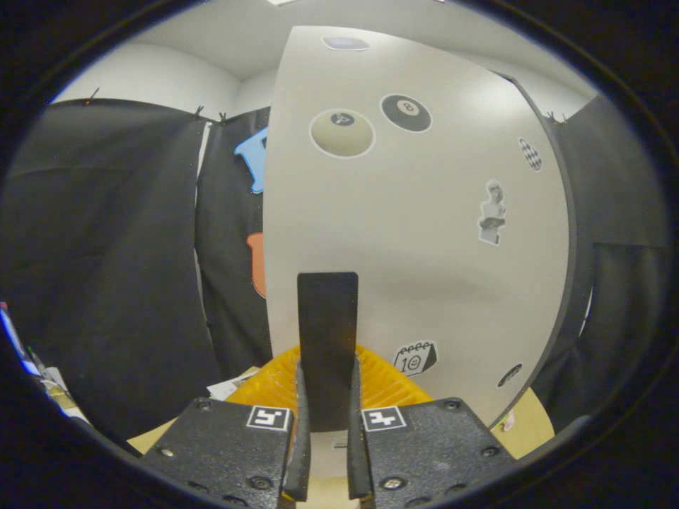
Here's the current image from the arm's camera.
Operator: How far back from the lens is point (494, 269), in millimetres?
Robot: 192 millimetres
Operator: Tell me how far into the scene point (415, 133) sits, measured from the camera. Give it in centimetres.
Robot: 17.9 centimetres
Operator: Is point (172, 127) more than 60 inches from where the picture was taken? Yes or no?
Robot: no
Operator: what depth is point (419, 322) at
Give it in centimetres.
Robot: 18.5 centimetres
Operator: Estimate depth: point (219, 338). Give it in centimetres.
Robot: 86.3 centimetres
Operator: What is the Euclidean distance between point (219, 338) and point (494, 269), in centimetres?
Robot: 105.4 centimetres
